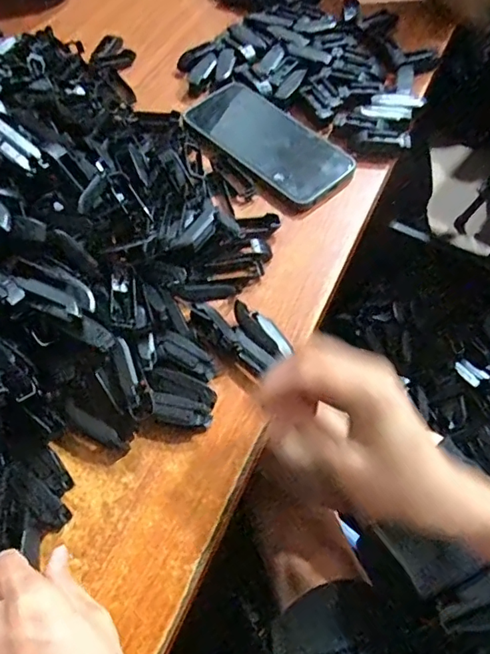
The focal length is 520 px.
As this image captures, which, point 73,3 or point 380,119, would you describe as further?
point 73,3

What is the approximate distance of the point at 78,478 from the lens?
13.11 inches

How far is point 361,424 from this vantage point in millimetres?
265

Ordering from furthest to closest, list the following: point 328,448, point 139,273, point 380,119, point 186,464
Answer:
1. point 380,119
2. point 139,273
3. point 186,464
4. point 328,448

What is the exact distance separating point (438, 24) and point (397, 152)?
0.24 meters

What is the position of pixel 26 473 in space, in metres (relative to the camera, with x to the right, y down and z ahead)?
(-0.132, 0.089, 0.314)

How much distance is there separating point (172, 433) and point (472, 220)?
109.3 cm

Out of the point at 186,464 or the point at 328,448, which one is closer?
the point at 328,448

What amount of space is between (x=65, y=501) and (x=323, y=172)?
0.34 m

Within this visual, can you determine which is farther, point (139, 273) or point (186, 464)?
point (139, 273)

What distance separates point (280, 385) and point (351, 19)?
493mm

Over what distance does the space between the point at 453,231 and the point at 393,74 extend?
0.75 metres

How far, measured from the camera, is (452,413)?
0.76 meters

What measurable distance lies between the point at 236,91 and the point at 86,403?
350mm

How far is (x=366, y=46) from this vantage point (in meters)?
0.56

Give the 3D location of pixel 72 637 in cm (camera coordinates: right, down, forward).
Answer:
(-7.3, 13.1, 21.9)

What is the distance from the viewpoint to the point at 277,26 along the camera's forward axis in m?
0.58

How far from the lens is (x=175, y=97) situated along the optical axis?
1.755ft

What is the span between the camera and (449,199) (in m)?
1.34

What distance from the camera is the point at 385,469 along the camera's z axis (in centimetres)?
25.8

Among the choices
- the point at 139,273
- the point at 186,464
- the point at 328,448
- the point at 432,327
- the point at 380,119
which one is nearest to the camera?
the point at 328,448

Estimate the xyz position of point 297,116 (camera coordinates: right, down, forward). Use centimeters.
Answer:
(5.1, -20.6, 50.6)

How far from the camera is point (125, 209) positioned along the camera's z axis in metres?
0.39
